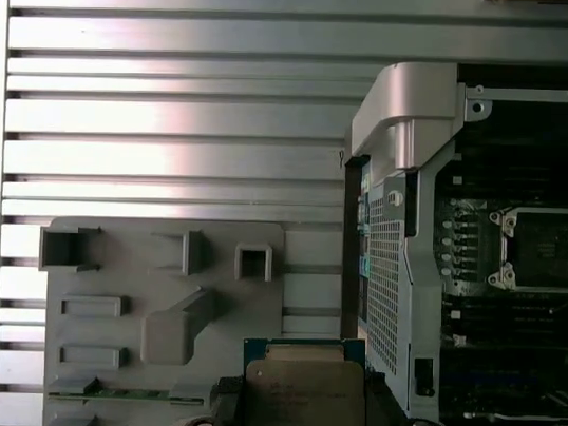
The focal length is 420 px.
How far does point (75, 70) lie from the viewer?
402 mm

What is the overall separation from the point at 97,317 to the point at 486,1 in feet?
1.549

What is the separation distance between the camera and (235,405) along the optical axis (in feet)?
0.415

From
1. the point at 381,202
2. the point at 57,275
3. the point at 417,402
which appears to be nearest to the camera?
the point at 417,402

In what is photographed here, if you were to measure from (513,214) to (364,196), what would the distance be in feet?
0.444

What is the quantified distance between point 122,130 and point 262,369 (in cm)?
31.8

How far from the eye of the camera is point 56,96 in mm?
401

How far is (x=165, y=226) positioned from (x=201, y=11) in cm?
20.9

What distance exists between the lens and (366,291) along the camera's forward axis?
0.338 m

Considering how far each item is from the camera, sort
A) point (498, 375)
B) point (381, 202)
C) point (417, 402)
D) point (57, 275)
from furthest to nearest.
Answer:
point (57, 275) → point (498, 375) → point (381, 202) → point (417, 402)

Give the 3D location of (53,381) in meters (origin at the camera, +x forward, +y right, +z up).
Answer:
(0.375, -0.213, -0.155)

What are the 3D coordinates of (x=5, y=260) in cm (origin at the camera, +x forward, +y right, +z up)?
(39.3, -26.6, -4.6)

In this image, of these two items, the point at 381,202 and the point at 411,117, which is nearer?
the point at 411,117

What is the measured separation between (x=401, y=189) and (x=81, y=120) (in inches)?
12.34

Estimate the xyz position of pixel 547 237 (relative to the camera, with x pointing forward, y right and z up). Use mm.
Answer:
(369, 233, -22)

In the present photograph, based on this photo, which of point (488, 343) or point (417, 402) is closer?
point (417, 402)

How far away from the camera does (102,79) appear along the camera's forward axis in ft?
1.315

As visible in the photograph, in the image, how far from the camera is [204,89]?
40.1 cm

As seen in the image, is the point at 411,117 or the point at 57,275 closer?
the point at 411,117

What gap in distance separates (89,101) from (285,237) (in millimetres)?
228

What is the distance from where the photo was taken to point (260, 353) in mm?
159

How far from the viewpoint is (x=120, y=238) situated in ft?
1.264

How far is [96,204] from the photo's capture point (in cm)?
39.3
